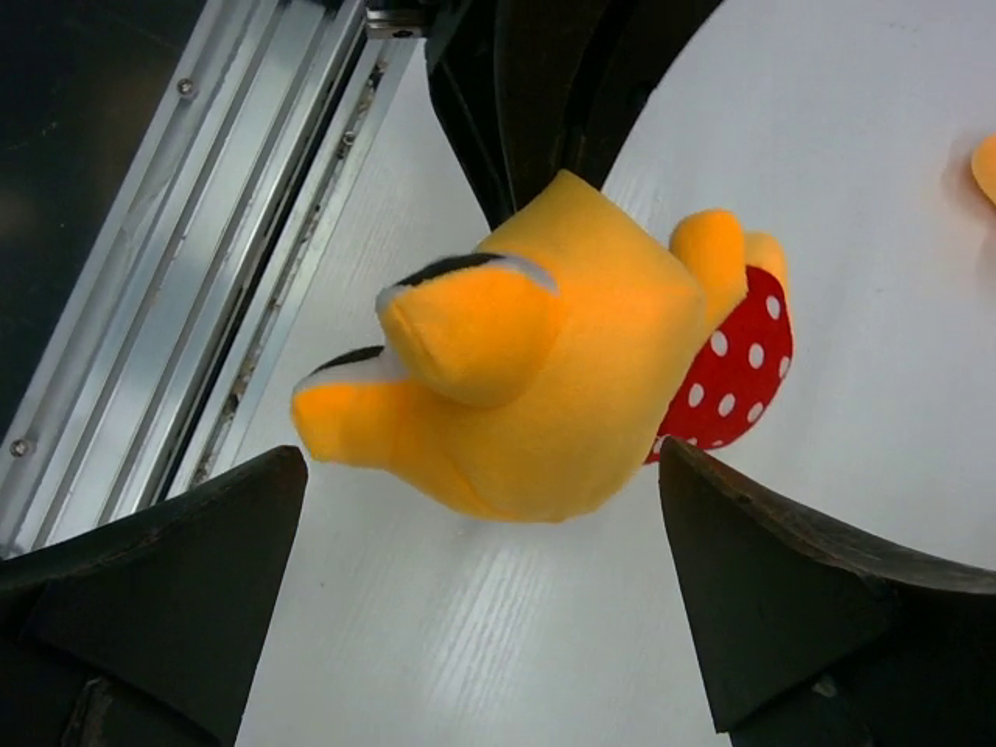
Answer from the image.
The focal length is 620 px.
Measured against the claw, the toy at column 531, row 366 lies right.
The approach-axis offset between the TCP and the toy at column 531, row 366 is 0.010 m.
